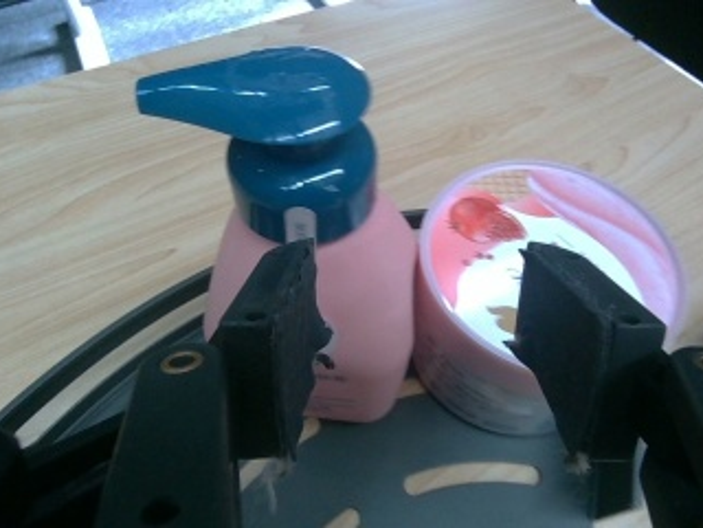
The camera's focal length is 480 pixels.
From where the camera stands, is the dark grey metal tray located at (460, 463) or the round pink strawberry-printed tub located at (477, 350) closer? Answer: the round pink strawberry-printed tub
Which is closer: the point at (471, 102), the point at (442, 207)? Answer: the point at (442, 207)
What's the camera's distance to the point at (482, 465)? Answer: 19.6 cm
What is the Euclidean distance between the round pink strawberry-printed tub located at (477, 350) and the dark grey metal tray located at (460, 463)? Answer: 6.9 cm
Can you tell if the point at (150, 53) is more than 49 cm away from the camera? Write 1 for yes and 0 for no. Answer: 0
